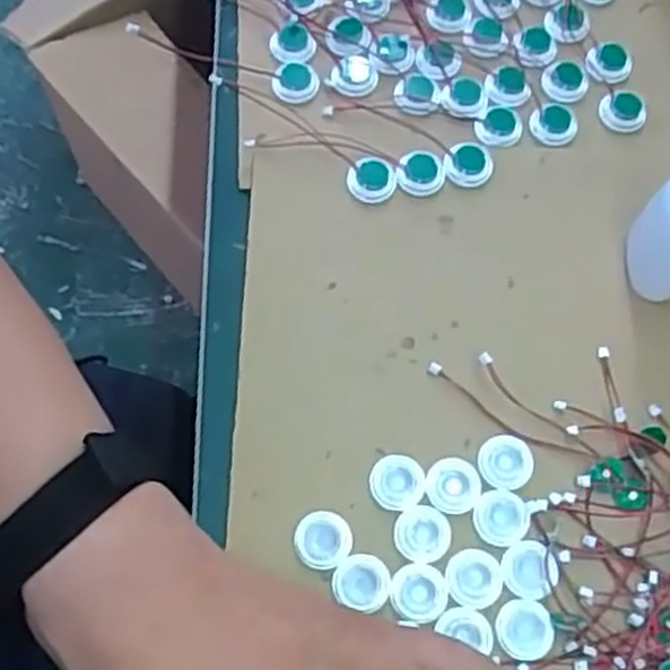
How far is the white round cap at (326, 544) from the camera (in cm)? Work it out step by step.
Opposite edges: (322, 510), (322, 571)
Actual size ≈ 2.5 cm
Size in pixels = 571 - 510 = 61 px
Focal length ≈ 880 px
Distance = focal length × actual size / size in pixels = 880 × 2.5 / 61 = 36.1 cm
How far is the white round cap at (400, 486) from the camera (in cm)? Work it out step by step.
Opposite edges: (396, 454), (396, 511)
Actual size ≈ 2.4 cm
Size in pixels = 511 - 454 = 57 px
Distance = focal length × actual size / size in pixels = 880 × 2.4 / 57 = 37.1 cm
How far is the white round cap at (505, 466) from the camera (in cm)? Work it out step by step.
Opposite edges: (476, 462), (534, 462)
Actual size ≈ 2.4 cm
Size in pixels = 534 - 476 = 58 px
Distance = focal length × actual size / size in pixels = 880 × 2.4 / 58 = 36.4 cm
